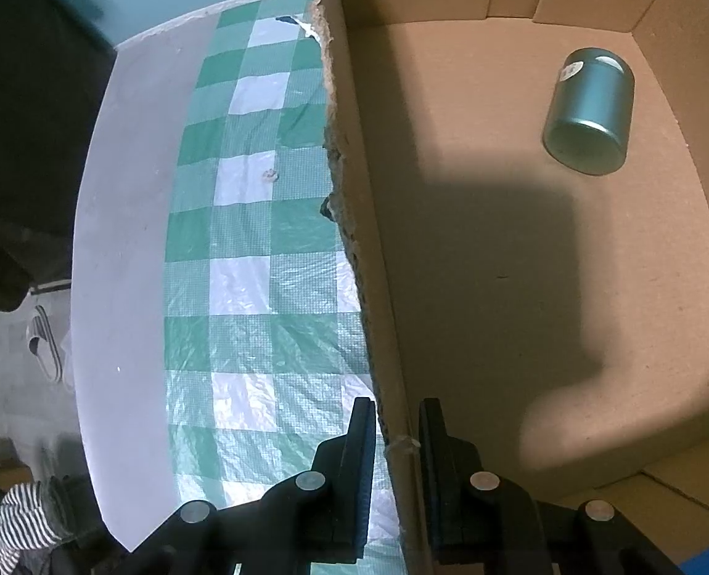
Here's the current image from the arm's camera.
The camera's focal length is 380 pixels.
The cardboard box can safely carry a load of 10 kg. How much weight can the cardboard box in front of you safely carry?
10 kg
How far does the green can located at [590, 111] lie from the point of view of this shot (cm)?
14.0
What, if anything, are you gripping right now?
Nothing is clearly held; the open jaws are on either side of the cardboard box's edge.
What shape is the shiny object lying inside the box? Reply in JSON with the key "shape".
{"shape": "cylinder"}
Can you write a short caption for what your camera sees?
A teal cylinder lies in an open cardboard box beside a green-and-white checked covering.
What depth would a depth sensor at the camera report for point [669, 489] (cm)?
11.9
